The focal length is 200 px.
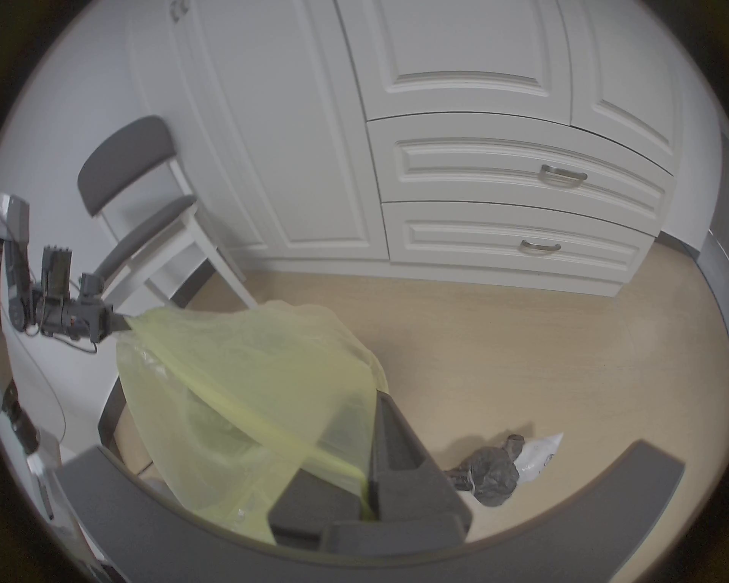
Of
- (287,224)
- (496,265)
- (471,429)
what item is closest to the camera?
(471,429)

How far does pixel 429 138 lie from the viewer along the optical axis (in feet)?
0.991

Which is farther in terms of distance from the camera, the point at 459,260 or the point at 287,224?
the point at 287,224

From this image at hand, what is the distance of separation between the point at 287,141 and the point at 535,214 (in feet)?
1.914

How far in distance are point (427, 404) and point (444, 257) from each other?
14.41 inches

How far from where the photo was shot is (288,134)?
1.171 ft

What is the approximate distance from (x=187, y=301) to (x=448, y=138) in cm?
123.6

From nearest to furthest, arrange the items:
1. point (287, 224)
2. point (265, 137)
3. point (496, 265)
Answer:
point (265, 137) → point (496, 265) → point (287, 224)

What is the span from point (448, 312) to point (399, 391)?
0.248 m

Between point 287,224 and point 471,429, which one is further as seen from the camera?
point 287,224

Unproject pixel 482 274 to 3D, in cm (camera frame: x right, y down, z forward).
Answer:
(34.2, -5.2, 51.4)

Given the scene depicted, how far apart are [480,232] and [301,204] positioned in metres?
0.472

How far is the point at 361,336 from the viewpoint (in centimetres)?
51.5

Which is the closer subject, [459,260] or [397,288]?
[459,260]

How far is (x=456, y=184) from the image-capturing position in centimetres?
35.2

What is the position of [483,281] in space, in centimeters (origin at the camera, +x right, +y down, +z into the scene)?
(35.6, -3.4, 53.0)

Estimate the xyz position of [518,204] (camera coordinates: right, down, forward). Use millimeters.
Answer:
(329, -187, 330)

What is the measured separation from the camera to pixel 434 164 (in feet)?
1.109

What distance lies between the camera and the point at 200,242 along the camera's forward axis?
35.3cm

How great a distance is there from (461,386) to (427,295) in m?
0.272

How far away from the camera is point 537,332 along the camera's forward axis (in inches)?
15.80

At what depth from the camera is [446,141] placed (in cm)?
29.6

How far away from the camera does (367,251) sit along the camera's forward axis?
1.874 feet
